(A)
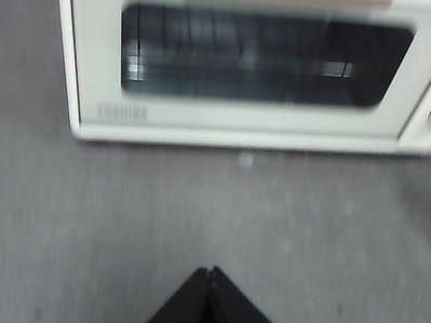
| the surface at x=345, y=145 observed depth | 46.4 cm |
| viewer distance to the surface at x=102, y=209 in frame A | 40.1 cm |
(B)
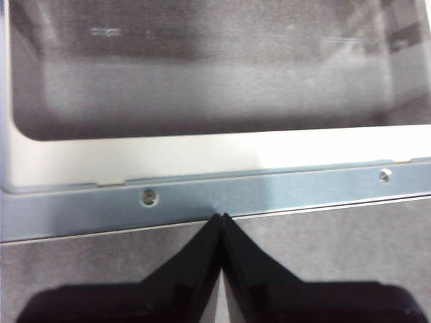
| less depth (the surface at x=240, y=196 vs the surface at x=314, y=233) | the surface at x=240, y=196 |
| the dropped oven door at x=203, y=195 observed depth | 13.7 cm |
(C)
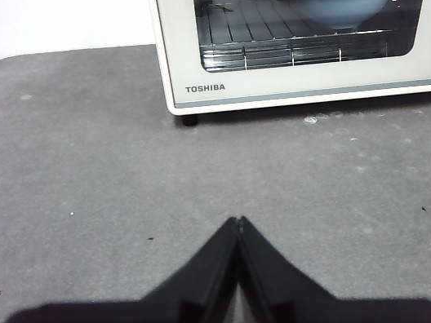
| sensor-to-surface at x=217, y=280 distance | 8.8 cm |
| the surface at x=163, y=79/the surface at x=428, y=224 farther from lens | the surface at x=163, y=79 |
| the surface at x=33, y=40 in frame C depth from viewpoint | 69.2 cm |
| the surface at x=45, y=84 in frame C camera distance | 57.5 cm |
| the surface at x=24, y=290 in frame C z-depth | 26.3 cm |
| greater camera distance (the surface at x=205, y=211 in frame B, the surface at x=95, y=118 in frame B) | the surface at x=95, y=118 in frame B |
